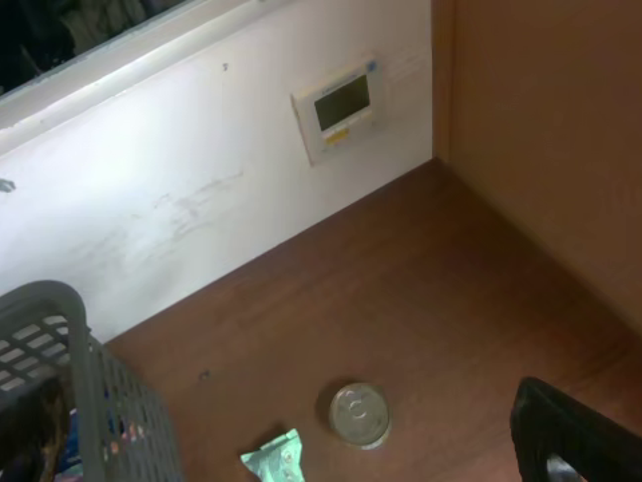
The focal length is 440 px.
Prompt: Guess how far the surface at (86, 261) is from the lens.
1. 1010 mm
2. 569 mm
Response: 2

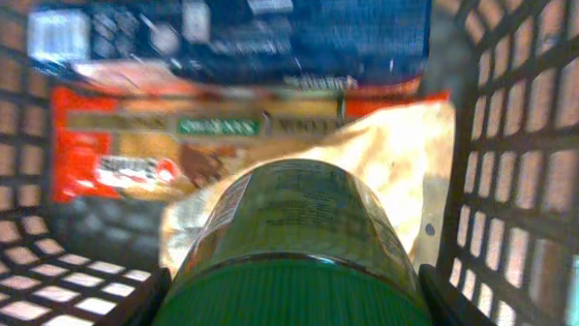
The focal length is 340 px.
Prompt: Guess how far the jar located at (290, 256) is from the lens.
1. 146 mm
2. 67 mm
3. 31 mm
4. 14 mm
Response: 2

